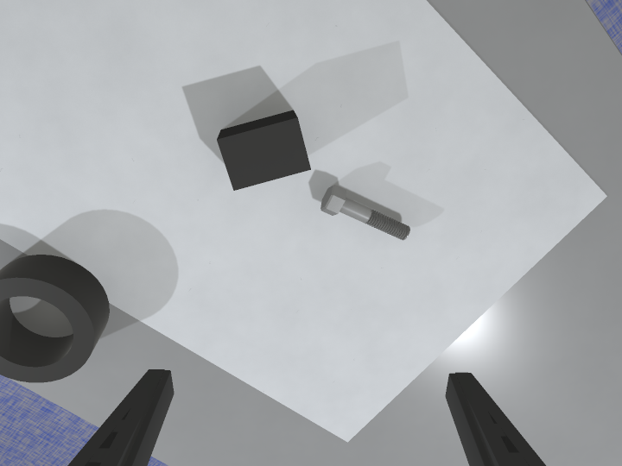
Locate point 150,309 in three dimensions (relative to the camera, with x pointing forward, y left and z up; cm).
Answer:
(48.0, 16.6, -7.9)

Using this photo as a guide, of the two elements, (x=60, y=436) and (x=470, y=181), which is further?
(x=60, y=436)

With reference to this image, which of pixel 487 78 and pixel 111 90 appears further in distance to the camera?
pixel 487 78

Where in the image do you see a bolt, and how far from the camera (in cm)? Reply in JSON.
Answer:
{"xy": [361, 212], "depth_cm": 44.3}

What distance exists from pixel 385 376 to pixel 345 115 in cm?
30.7

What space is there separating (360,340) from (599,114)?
33.5cm

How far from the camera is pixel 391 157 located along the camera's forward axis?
17.59 inches

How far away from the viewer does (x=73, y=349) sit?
0.434 m

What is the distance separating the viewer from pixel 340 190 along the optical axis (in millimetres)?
437

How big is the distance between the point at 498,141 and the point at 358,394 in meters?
0.324

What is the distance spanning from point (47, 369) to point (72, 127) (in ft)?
0.747

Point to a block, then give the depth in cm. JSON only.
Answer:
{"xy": [263, 150], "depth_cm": 38.3}

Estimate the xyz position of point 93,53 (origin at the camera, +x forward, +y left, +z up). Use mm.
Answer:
(386, 180, 149)

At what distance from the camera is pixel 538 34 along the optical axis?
0.419m

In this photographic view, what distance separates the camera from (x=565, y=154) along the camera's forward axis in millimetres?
465

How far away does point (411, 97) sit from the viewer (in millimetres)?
427

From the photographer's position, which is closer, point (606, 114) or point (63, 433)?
point (606, 114)

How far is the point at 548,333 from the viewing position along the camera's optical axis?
549 millimetres

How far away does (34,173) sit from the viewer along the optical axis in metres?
0.417
